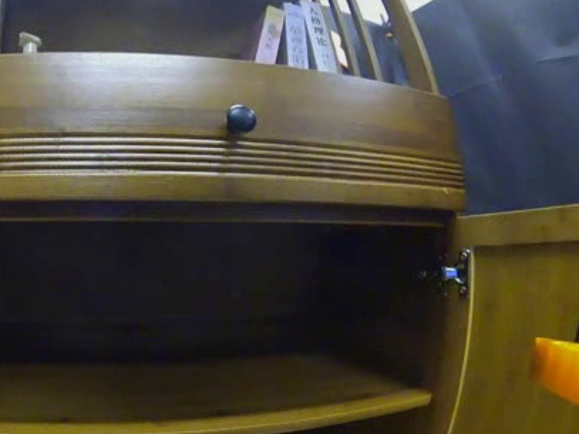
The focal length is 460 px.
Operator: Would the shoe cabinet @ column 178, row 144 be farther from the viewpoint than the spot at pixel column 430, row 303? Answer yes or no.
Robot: no
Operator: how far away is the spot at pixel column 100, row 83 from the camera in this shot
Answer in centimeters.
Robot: Depth: 32 cm.
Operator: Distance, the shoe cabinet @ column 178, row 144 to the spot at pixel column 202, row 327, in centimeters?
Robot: Around 39 cm.
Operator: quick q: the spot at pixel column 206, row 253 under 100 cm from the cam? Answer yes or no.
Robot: yes
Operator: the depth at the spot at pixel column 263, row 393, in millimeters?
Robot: 441 mm from the camera.
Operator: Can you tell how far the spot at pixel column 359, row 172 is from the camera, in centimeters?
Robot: Roughly 42 cm.
